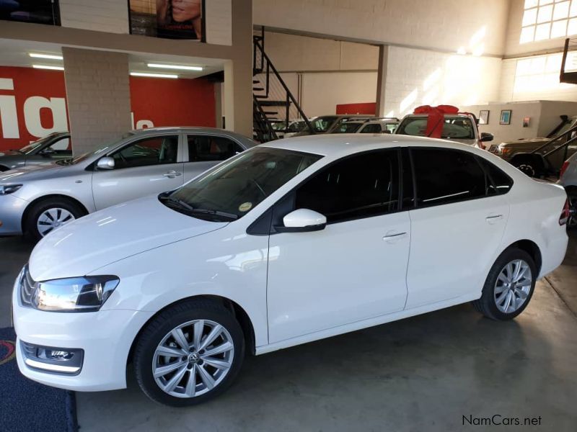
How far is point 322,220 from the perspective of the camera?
8.77 ft

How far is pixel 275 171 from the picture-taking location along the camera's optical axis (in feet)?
10.4

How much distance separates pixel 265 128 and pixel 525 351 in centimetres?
919

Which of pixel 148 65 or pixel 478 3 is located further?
pixel 478 3

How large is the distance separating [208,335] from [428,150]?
2.13 metres

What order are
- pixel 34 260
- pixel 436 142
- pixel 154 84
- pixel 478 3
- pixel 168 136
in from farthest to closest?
pixel 478 3, pixel 154 84, pixel 168 136, pixel 436 142, pixel 34 260

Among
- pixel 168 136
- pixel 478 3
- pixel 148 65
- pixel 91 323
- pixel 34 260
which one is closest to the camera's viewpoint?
pixel 91 323

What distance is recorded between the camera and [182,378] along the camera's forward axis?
8.66 feet

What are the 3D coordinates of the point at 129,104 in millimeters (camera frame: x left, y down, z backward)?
(3241, -2286, -8953)

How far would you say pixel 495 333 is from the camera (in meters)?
3.73

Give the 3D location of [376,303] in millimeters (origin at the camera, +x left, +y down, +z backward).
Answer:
(-618, 618, -3098)

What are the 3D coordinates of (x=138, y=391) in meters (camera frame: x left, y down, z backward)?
(0.97, 1.14, -2.85)

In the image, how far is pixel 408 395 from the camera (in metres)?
2.87

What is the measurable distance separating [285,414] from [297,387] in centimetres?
28

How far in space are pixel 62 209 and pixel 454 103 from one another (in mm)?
17569

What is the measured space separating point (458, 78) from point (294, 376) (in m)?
18.8

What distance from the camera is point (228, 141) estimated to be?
6402 mm

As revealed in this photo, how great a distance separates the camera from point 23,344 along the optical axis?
99.0 inches

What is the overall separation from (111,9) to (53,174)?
4.18 metres

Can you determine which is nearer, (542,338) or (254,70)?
(542,338)

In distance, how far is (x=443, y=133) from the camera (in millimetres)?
10336

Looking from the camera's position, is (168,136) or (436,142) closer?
(436,142)

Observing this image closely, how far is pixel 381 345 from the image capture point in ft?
11.5
